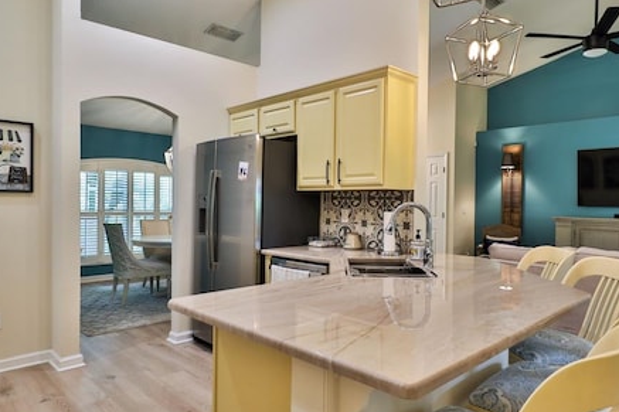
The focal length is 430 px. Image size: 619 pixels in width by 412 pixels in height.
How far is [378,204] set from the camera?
350cm

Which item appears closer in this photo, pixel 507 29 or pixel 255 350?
pixel 255 350

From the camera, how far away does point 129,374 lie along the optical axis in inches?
126

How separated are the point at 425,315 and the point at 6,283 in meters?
3.39

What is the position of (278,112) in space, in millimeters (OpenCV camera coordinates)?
(-269, -834, 3821)

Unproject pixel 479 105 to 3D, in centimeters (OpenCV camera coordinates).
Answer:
(326, -192, 797)

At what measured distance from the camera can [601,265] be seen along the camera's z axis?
1952mm

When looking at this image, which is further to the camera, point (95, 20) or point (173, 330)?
point (95, 20)

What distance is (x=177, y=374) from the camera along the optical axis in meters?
3.19

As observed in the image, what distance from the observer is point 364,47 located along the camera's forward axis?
3.51 metres

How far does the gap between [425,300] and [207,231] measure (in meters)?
2.74

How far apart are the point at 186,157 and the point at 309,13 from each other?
179 centimetres

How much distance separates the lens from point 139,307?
513 cm

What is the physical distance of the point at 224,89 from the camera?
4.29m

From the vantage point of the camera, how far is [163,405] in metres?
2.71

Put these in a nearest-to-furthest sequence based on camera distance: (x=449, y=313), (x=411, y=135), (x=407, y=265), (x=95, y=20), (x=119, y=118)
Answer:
1. (x=449, y=313)
2. (x=407, y=265)
3. (x=411, y=135)
4. (x=95, y=20)
5. (x=119, y=118)

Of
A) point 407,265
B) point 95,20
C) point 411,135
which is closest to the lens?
point 407,265

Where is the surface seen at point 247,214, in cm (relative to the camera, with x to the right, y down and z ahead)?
(-50, 7, 349)

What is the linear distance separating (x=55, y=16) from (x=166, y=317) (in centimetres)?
300

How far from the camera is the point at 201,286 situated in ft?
12.9

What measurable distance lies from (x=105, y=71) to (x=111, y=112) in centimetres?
319

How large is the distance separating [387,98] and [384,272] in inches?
55.6
